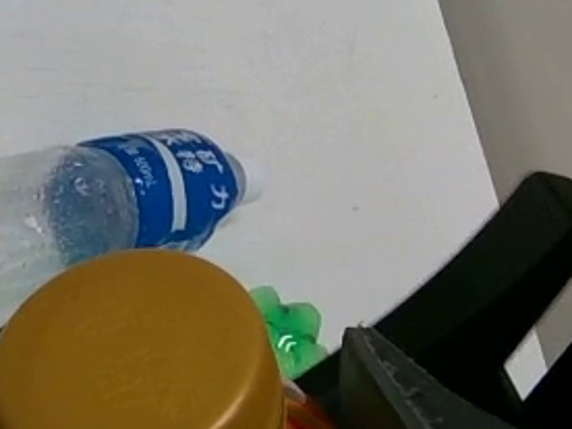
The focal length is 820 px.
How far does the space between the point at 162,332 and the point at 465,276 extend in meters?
0.099

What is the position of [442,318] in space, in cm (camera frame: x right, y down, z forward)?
(3.5, 2.4, 18.8)

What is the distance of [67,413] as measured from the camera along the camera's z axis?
10.1 centimetres

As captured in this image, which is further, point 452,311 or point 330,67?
point 330,67

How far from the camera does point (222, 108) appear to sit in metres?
0.485

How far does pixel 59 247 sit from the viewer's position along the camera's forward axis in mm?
375

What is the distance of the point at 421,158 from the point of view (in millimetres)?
624

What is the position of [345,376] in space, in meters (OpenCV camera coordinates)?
(0.010, 0.028, 0.141)

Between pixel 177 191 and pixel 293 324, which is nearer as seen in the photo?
pixel 177 191

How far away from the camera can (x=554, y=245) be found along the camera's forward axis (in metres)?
0.183

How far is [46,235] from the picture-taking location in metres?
0.377

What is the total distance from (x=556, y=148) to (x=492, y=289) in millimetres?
530

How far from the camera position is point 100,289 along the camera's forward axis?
0.386 feet

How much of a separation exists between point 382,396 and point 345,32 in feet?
1.670

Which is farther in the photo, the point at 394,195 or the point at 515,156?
the point at 515,156

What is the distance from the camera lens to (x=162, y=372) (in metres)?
0.106

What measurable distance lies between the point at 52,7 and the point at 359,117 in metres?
0.241

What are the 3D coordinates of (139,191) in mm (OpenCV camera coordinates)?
(-63, -10, 348)

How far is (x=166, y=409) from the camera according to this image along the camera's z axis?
10.3cm

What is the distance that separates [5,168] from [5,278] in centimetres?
5.2

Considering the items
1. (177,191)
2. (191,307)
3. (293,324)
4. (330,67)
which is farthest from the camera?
(330,67)

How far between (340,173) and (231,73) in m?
0.104

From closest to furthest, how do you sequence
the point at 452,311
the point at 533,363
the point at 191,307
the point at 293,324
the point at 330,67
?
the point at 191,307
the point at 452,311
the point at 293,324
the point at 330,67
the point at 533,363
